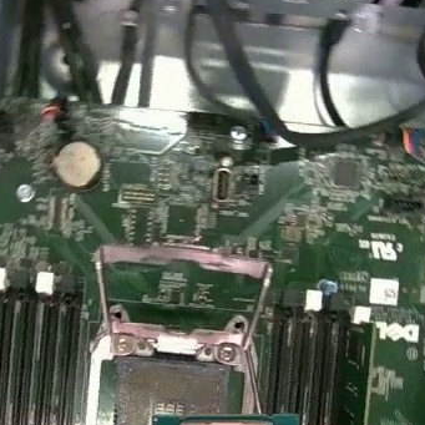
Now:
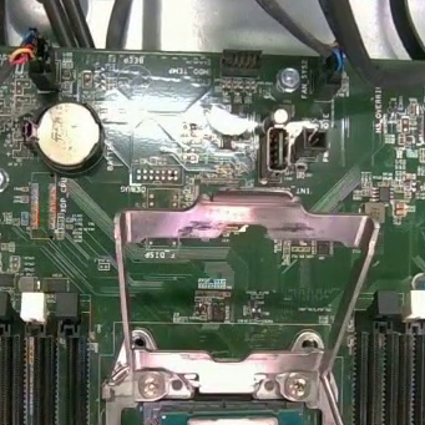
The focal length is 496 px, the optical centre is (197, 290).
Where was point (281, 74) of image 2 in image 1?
[233, 130]
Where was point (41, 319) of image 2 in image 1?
[50, 292]
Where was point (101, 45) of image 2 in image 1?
[108, 98]
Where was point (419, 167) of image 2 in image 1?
[329, 203]
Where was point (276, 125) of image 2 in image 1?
[222, 168]
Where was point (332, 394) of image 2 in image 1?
[251, 362]
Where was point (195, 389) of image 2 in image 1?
[154, 349]
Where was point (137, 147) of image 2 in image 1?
[126, 176]
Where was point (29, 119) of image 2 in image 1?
[51, 150]
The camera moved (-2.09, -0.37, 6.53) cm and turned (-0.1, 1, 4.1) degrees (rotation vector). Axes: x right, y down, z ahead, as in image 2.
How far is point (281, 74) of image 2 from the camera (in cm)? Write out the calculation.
In image 1: (233, 130)
Lens distortion: small
With the camera's turn undone = (233, 130) rotated by (0.1, -1, -4.1) degrees = (213, 127)
Parallax in x = 213 - 281 = -68 px
Pixels from centre = 213 - 197 = 16 px
Depth = (focal length * move right - pixels from centre * move ahead) / parallax = (496 * (-2.09) - 16 * 6.53) / (-68) = (-1036.64 - 104.48) / (-68) = -1141.12 / (-68) = 16.8 cm
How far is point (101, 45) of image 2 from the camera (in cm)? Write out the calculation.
In image 1: (108, 98)
Lens distortion: small
With the camera's turn undone = (108, 98) rotated by (0.1, -1, -4.1) degrees = (85, 104)
Parallax in y = 104 - 45 = 59 px
Pixels from centre = 104 - 290 = -186 px
Depth = (focal length * move down - pixels from centre * move ahead) / parallax = (496 * (-0.37) - (-186) * 6.53) / 59 = (-183.52 - (-1214.58)) / 59 = 1031.06 / 59 = 17.5 cm
